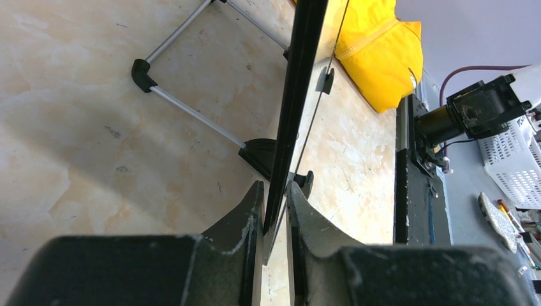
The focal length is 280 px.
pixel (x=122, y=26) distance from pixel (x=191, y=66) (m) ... 0.057
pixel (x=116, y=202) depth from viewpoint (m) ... 0.161
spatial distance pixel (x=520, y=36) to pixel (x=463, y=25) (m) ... 0.121
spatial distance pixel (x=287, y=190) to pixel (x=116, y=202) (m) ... 0.105
